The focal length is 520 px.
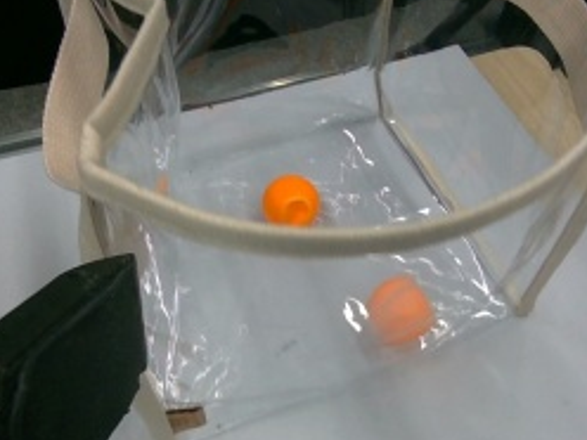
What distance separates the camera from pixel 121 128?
0.157 m

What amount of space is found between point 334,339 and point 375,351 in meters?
0.027

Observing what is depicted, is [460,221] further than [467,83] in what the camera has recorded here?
No

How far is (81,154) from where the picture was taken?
135 millimetres

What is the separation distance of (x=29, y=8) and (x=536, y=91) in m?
1.102

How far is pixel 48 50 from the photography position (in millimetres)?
1261

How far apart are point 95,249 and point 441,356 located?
23.9 cm

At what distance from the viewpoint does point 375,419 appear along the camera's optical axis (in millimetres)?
299

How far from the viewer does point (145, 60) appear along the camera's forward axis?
0.176m

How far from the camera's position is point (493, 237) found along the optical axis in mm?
363

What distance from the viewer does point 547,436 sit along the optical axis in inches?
11.41

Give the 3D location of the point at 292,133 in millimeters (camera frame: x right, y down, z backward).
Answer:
(0, -71, -429)

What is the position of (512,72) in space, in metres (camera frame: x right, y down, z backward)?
(0.214, -0.144, -0.492)

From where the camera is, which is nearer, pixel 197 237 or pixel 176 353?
pixel 197 237

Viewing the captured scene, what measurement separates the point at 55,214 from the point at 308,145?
0.646 feet

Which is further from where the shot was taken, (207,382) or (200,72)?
(200,72)

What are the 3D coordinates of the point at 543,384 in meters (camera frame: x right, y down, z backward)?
(0.157, 0.104, -0.307)

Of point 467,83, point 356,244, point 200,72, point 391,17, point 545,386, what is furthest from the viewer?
point 467,83

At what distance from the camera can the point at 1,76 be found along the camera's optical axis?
4.160 feet

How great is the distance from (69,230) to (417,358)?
0.258 m

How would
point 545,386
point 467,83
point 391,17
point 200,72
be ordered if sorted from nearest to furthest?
1. point 545,386
2. point 391,17
3. point 200,72
4. point 467,83

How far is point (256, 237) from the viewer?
122 mm

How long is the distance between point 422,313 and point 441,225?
0.742 ft
